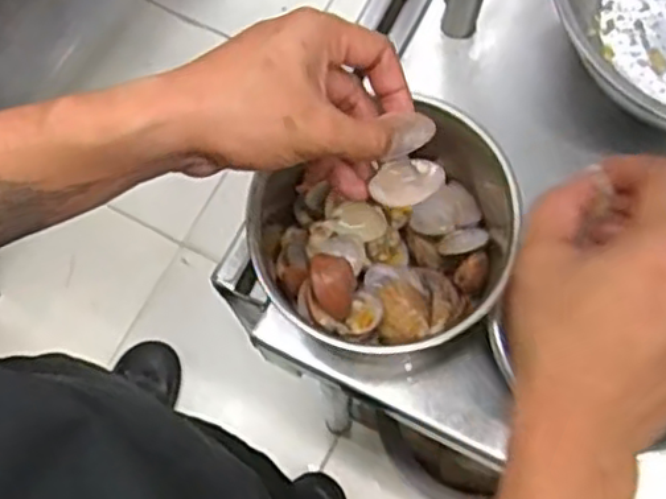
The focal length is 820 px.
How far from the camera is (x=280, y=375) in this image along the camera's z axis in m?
1.413

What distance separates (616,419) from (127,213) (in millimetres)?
1247

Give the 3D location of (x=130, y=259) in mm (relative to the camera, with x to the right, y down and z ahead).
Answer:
(-361, 18, 1452)

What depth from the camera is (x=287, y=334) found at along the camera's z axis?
22.29 inches

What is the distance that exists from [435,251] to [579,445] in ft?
0.733

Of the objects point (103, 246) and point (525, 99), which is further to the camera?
point (103, 246)

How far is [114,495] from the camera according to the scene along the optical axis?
255 mm

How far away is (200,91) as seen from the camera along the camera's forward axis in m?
0.363

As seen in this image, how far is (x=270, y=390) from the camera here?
1.413 m

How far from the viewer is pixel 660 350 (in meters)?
0.326

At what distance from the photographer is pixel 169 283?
1.432 meters

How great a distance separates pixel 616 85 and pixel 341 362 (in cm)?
25.5

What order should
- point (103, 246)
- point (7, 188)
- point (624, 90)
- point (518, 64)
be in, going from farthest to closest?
point (103, 246), point (518, 64), point (624, 90), point (7, 188)

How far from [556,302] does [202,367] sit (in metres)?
1.132

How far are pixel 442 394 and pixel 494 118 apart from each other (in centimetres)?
22.0

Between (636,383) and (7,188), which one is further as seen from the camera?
(7,188)

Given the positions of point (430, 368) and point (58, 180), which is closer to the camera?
point (58, 180)

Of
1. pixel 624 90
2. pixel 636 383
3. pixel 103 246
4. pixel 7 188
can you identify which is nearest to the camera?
pixel 636 383

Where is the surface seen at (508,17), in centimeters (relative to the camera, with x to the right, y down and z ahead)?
(13.3, -17.6, 62.8)

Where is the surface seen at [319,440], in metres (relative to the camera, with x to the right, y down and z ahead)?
(-0.024, 0.327, 1.405)

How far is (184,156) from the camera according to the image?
0.381 metres

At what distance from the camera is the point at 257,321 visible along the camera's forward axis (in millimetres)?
570

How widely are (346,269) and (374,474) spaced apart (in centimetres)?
98.3
